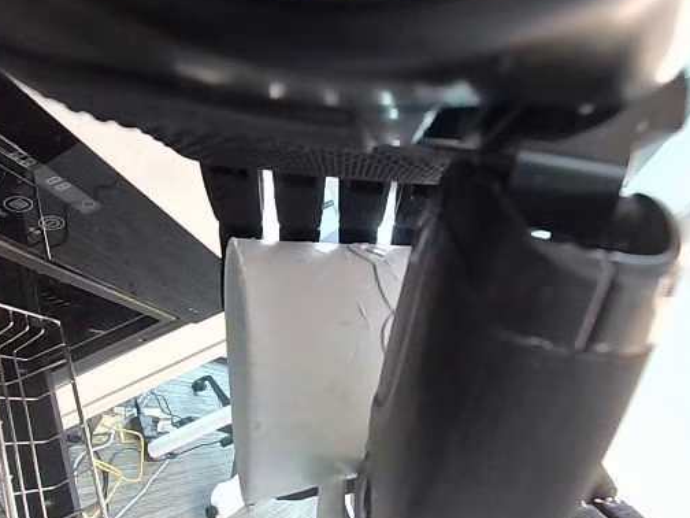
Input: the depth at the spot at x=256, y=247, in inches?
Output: approximately 4.4 in
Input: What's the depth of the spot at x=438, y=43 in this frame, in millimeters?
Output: approximately 43 mm
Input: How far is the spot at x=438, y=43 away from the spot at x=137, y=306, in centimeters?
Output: approximately 52.5 cm
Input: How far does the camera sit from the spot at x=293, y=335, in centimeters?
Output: approximately 10.5 cm
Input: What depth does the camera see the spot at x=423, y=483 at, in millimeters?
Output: approximately 59 mm
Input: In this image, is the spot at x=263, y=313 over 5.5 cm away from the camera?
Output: yes
